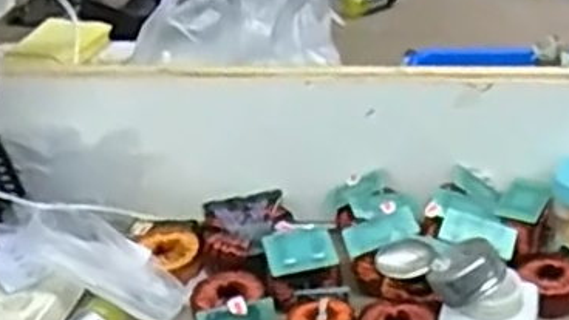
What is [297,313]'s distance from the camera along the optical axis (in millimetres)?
620

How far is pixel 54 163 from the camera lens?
2.430 ft

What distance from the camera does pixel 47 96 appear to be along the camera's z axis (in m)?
0.740

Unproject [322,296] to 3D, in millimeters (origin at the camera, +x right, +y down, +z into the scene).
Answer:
(26, 94, 637)

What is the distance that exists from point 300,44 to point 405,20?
0.377 metres

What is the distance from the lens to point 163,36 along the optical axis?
0.766 metres

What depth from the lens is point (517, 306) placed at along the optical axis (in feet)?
1.628

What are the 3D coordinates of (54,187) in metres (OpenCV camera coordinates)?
(-0.177, 0.022, 0.749)

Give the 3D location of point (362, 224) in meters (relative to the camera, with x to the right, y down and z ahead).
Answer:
(0.055, 0.045, 0.644)

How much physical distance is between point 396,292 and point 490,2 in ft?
2.264

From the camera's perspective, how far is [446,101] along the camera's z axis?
664 millimetres

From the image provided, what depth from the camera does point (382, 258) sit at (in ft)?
1.742

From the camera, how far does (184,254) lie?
68.7 cm

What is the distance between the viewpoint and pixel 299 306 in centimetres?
63.4

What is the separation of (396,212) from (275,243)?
8.7 centimetres

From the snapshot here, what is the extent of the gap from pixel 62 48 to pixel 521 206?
1.823ft
